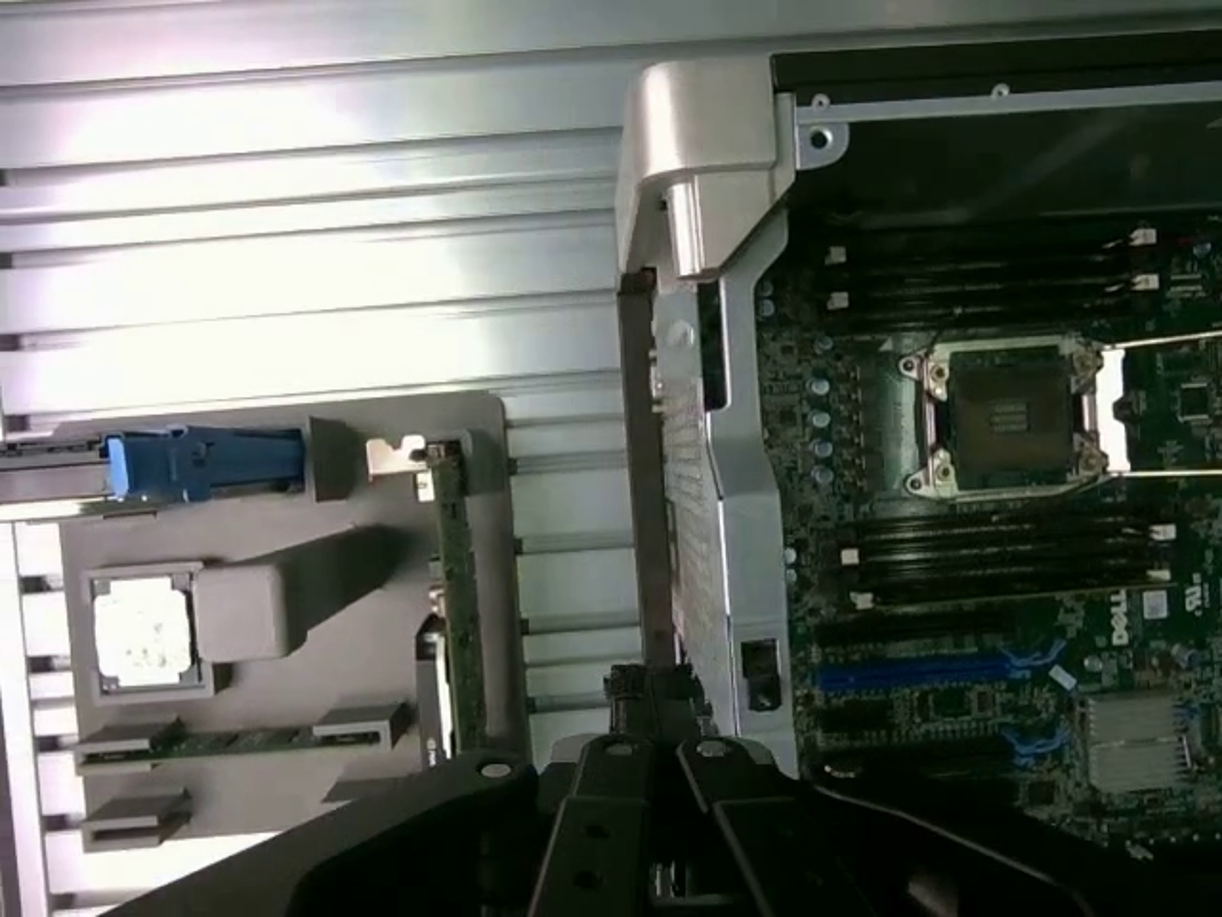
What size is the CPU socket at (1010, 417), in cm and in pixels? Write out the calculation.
Actual size ≈ 8.4 cm
Edge pixels: (920, 422), (1097, 414)
Size in pixels = sqrt((1097 - 920)^2 + (422 - 414)^2) = 177 px
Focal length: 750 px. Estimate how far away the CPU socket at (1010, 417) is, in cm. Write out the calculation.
Distance from the camera = focal length * actual size / size in pixels = 750 * 8.4 / 177 = 35.6 cm
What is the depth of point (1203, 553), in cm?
36.1
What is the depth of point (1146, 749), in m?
0.356
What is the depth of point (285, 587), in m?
0.230
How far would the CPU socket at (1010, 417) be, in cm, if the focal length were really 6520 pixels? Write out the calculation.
Distance from the camera = focal length * actual size / size in pixels = 6520 * 8.4 / 177 = 309.4 cm
